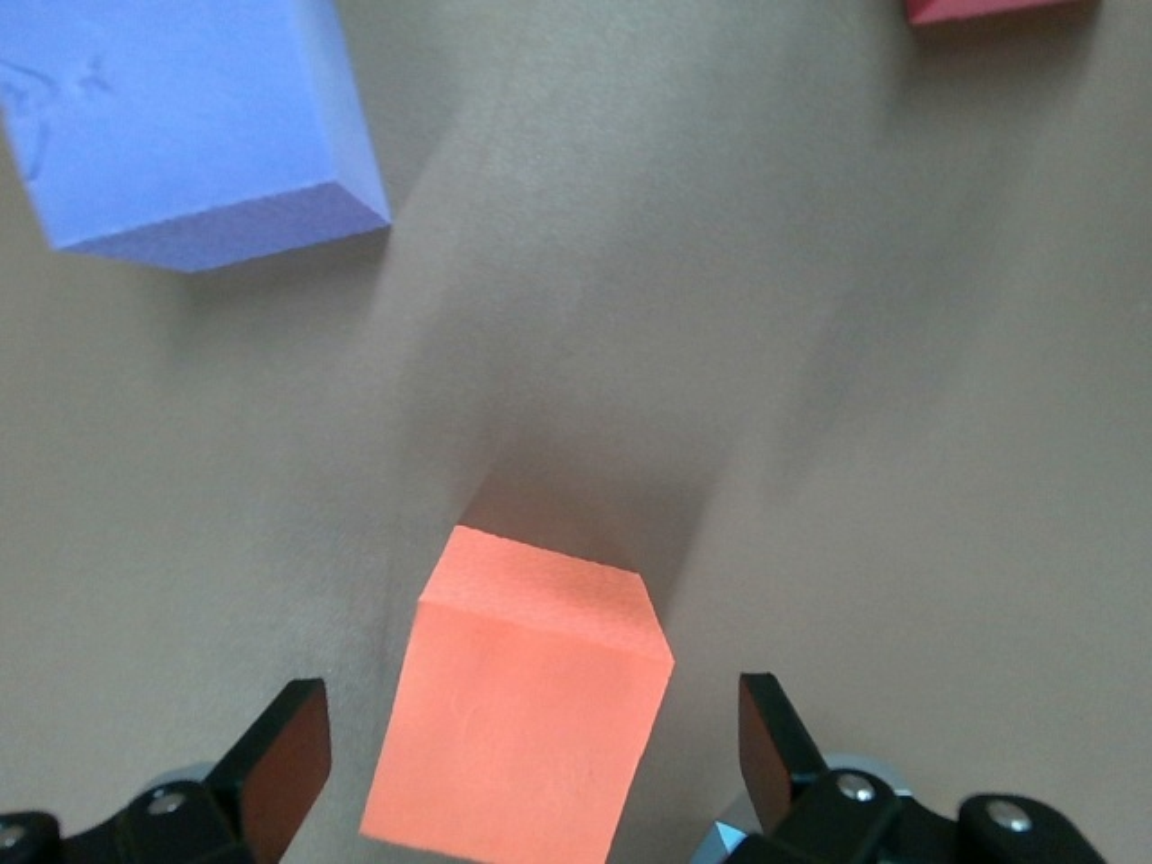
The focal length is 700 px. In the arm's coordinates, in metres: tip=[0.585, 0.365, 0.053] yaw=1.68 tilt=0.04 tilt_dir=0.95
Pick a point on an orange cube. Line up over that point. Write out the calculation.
Orange cube: at (519, 720)
Where the gripper would land: (534, 688)
Offset right in the image ≈ -0.004 m
Offset up in the image ≈ -0.007 m
Image right, in the arm's axes = (cos(yaw), sin(yaw)) = (cos(1.68), sin(1.68)) = (-0.109, 0.994)
Image up, in the arm's axes = (-sin(yaw), cos(yaw)) = (-0.994, -0.109)
Move = offset right × image right + offset up × image up = -0.004 × (-0.109, 0.994) + (-0.007) × (-0.994, -0.109) = (0.007, -0.003) m
Target = tip + move = (0.585, 0.365) + (0.007, -0.003) = (0.592, 0.362) m
Length of the move = √(0.007² + (-0.003)²) = 0.008 m
Lined up already (within 0.02 m)? 0.008 < 0.02, so yes
